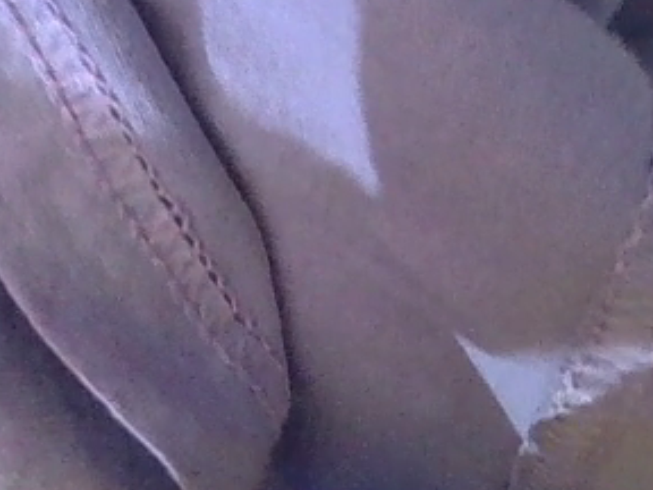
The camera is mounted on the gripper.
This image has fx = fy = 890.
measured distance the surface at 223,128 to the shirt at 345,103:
0.013 m
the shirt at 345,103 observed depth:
0.076 m
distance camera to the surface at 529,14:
0.071 m
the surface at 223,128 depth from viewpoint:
0.083 m
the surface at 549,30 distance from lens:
0.072 m
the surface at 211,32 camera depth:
0.079 m
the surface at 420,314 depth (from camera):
0.083 m
